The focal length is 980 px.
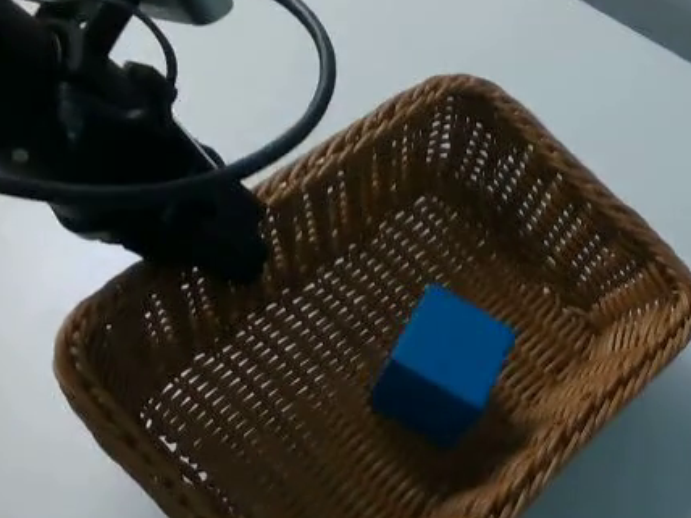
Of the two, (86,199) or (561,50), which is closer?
(86,199)

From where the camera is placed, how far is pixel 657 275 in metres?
0.501

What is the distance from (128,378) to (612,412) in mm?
240

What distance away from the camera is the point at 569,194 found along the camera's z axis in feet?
1.771

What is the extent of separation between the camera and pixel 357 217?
23.14 inches

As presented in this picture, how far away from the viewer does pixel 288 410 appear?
528 mm

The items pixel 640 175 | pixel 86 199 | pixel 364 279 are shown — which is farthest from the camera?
pixel 640 175

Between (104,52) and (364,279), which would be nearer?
(104,52)

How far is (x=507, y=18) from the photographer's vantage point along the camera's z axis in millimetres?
788

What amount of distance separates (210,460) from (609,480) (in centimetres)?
20.9

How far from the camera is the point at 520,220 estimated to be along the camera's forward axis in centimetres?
58.3

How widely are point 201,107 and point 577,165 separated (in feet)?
0.975

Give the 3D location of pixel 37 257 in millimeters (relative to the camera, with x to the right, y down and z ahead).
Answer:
(-191, 0, 622)

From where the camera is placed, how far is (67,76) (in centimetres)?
36.6

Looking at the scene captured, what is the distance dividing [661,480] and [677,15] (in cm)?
43.2

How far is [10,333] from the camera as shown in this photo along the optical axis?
1.906 feet

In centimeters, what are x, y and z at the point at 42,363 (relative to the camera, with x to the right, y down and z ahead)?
(-17.3, 6.0, 56.6)

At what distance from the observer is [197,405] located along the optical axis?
52.7cm

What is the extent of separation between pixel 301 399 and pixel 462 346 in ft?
0.341

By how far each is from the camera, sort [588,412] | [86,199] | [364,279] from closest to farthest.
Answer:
[86,199] < [588,412] < [364,279]

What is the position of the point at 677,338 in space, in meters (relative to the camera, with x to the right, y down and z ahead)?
(0.155, 0.037, 0.458)

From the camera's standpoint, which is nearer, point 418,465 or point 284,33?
point 418,465

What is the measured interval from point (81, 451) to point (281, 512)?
118mm
